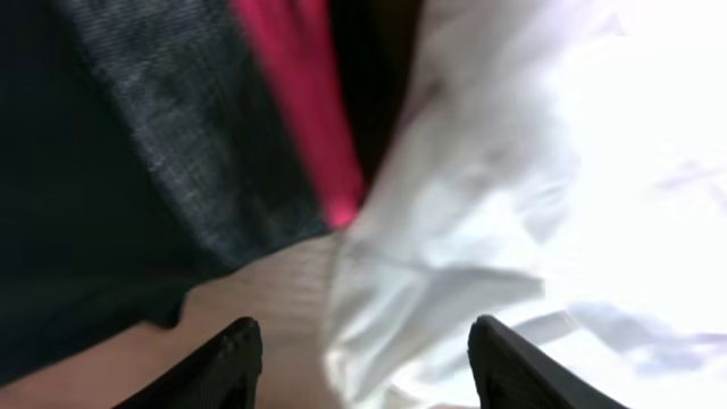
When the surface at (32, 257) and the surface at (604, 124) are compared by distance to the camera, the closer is the surface at (32, 257).
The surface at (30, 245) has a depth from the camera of 0.090 m.
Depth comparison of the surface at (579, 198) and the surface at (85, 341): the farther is the surface at (579, 198).
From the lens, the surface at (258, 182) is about 0.100 m away.
